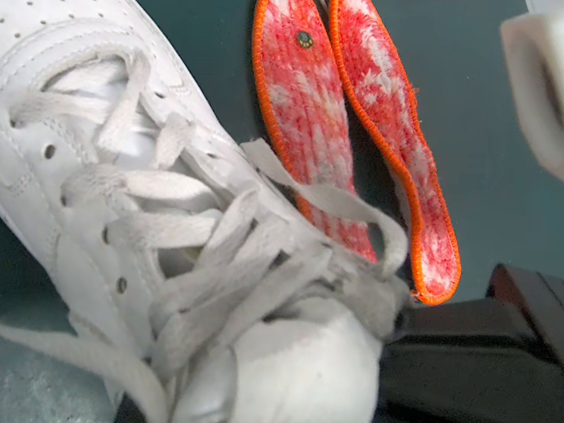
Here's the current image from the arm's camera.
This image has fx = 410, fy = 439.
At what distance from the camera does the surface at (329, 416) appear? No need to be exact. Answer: 0.09 m
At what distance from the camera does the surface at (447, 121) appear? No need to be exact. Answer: 0.40 m
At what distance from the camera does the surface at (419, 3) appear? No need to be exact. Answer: 0.40 m
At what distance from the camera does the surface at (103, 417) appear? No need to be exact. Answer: 0.17 m
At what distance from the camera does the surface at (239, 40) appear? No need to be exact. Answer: 0.24 m
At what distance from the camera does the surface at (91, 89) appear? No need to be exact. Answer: 0.12 m
